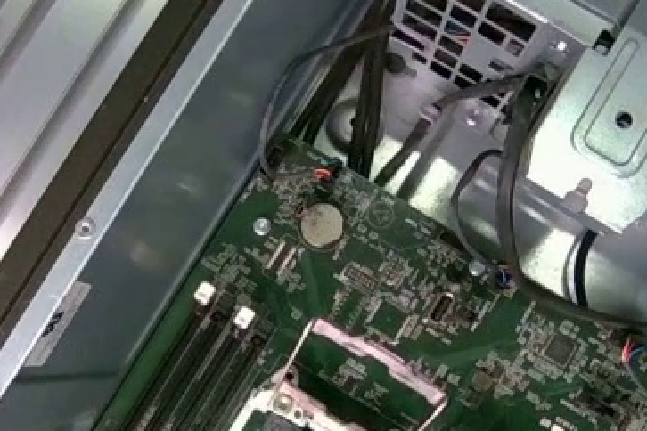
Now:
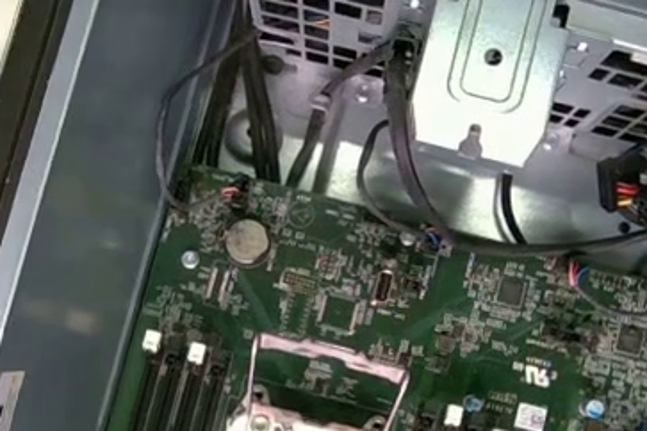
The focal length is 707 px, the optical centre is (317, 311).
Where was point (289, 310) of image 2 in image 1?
[342, 303]
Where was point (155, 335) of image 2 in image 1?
[209, 289]
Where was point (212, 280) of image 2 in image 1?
[277, 252]
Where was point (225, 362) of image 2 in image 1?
[267, 335]
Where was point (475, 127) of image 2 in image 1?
[586, 181]
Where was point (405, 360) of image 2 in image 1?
[440, 384]
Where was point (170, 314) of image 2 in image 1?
[226, 273]
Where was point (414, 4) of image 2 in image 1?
[560, 46]
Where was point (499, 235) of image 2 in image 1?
[563, 292]
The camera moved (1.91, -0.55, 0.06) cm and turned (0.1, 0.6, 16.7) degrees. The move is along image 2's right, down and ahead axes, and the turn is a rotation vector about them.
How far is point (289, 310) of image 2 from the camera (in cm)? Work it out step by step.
Match in image 1: (342, 303)
Lens distortion: small
With the camera's turn undone = (342, 303) rotated by (-0.1, -0.6, -16.7) degrees = (332, 298)
Disparity in x = 332 − 289 = 43 px
Pixels from centre = 332 − 317 = 15 px
Depth = (focal length × move right − pixels from centre × move ahead) / disparity = (707 × 1.91 − 15 × 0.06) / 43 = (1350.37 − 0.9) / 43 = 1349.47 / 43 = 31.4 cm
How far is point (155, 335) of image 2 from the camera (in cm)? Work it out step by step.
Match in image 1: (209, 289)
Lens distortion: small
With the camera's turn undone = (209, 289) rotated by (-0.1, -0.6, -16.7) degrees = (200, 323)
Disparity in x = 200 − 155 = 45 px
Pixels from centre = 200 − 317 = -117 px
Depth = (focal length × move right − pixels from centre × move ahead) / disparity = (707 × 1.91 − (-117) × 0.06) / 45 = (1350.37 − (-7.02)) / 45 = 1357.39 / 45 = 30.2 cm
